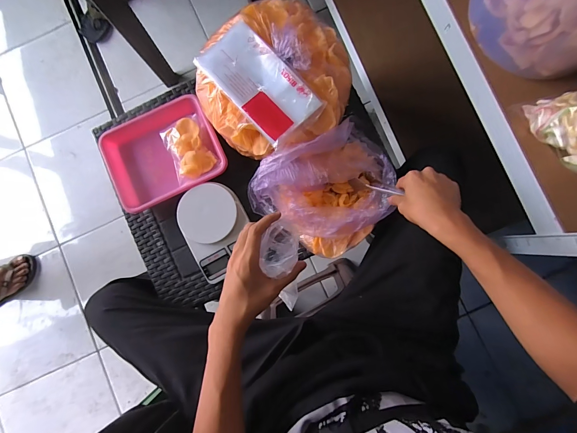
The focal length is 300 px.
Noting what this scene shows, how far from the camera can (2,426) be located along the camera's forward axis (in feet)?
3.314

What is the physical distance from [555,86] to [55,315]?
1.491 metres

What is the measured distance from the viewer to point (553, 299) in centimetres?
31.6

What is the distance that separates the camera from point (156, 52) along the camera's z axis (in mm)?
977

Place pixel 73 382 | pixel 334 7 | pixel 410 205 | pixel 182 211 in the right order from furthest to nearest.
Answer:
pixel 73 382 → pixel 334 7 → pixel 182 211 → pixel 410 205

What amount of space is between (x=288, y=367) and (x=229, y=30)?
0.555 metres

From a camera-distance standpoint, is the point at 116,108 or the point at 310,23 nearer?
the point at 310,23

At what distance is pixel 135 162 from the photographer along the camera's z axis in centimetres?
61.3

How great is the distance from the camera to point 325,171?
0.498m

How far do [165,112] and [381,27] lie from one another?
2.161ft

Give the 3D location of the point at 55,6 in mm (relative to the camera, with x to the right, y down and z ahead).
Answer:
(-955, -860, 1212)

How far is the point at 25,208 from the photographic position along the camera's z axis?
4.418ft

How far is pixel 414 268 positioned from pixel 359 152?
0.221 m

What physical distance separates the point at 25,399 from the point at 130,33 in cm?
125.8

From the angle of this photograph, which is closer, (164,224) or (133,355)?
(133,355)

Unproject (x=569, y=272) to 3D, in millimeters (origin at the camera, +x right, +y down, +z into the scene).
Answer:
(938, 186, 985)

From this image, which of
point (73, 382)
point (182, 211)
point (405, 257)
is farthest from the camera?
point (73, 382)

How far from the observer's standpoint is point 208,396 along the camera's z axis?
1.127 ft

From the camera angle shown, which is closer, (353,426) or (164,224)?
(353,426)

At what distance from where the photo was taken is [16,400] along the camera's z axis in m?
1.024

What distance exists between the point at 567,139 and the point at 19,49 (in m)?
1.710

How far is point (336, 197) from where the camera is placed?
567 millimetres

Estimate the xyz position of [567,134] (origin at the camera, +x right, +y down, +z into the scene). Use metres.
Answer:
(0.350, -0.102, 0.371)
